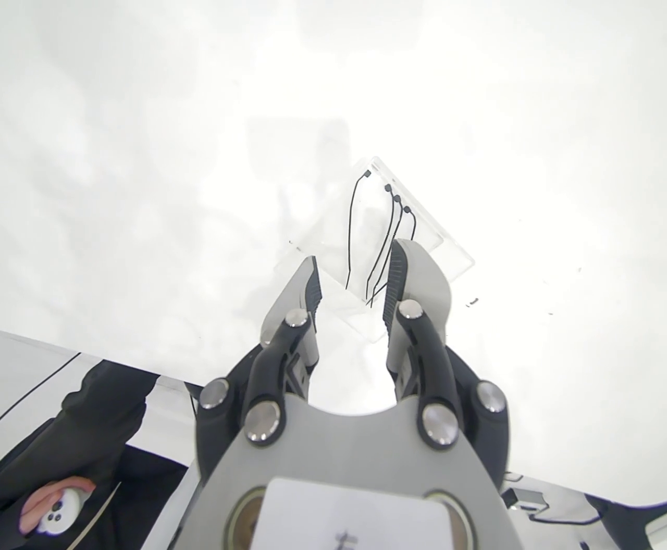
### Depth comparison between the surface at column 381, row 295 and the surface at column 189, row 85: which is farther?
surface at column 381, row 295

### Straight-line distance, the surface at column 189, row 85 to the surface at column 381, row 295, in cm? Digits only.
19.4

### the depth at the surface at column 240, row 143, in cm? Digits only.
15.3

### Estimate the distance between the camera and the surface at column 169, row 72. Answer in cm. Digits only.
13.8

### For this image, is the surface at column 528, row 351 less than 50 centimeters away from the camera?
Yes.

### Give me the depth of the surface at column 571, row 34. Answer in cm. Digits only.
13.4

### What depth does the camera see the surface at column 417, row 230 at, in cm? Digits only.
18.0

